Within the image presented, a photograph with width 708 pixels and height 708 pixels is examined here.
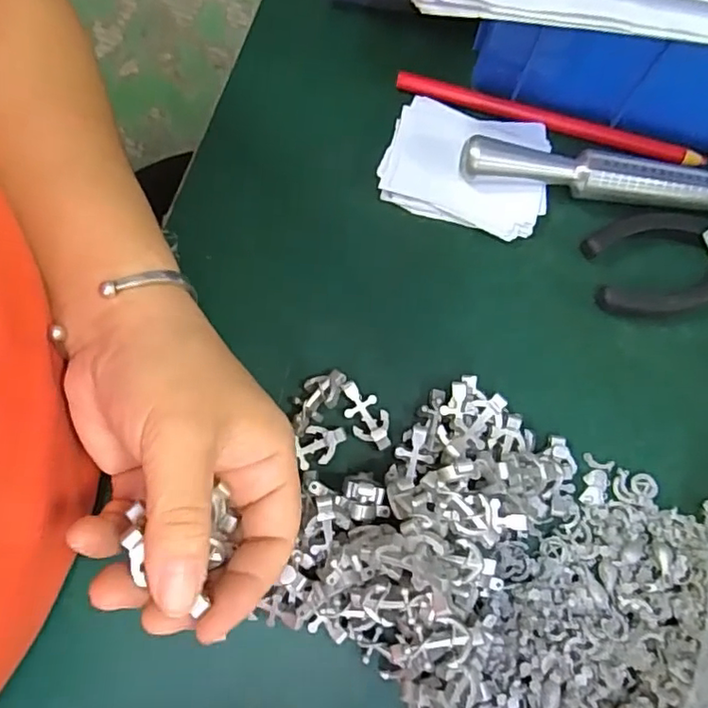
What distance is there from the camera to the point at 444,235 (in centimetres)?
31.1

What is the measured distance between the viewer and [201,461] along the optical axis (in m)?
0.184

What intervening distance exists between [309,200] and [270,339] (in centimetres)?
8.5

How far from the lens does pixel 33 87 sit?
0.220 metres

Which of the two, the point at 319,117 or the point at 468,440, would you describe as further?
the point at 319,117

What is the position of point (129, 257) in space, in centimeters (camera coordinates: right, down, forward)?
(-8.3, -3.6, 21.1)

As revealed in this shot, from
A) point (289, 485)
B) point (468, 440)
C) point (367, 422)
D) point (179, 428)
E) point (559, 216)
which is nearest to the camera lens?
point (179, 428)

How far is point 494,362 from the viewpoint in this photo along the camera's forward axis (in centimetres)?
29.5

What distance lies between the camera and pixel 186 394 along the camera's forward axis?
18.4 centimetres

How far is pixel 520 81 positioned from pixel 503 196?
0.065 metres

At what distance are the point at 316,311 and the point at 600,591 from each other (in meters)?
0.184

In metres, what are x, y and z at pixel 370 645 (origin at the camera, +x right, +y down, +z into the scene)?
(0.007, 0.126, 0.253)

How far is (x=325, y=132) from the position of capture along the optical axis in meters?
0.332

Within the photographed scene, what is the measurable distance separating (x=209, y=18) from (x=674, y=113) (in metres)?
1.197

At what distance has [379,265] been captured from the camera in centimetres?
30.8

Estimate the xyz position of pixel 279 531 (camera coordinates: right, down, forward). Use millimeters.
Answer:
(-27, 64, 209)

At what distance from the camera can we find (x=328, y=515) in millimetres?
239

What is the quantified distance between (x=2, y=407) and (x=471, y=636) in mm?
192

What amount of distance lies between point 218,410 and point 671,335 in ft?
0.763

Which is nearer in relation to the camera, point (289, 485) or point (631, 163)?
point (289, 485)

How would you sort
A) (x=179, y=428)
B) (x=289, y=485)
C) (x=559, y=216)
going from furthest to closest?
1. (x=559, y=216)
2. (x=289, y=485)
3. (x=179, y=428)

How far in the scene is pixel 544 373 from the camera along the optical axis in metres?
0.295

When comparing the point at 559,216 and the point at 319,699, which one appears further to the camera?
the point at 559,216
